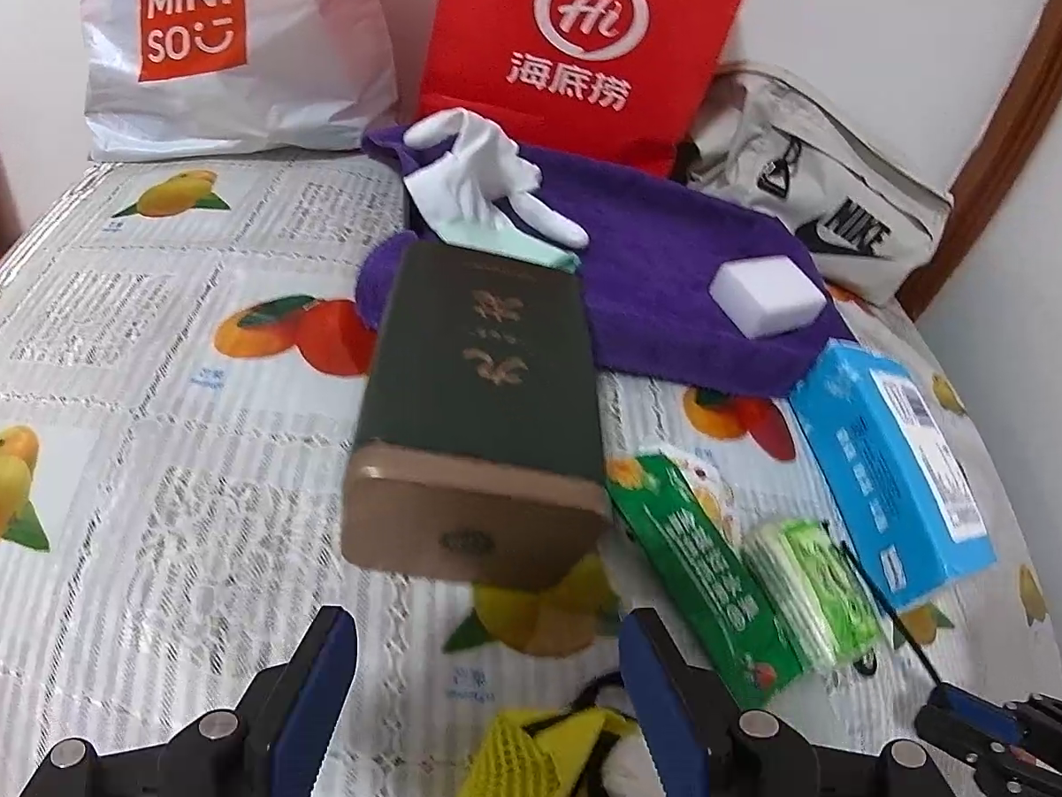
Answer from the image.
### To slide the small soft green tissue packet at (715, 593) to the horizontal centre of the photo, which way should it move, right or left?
left

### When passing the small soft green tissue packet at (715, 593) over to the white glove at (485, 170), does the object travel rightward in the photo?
no

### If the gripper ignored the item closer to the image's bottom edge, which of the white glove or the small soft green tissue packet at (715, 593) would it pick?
the white glove

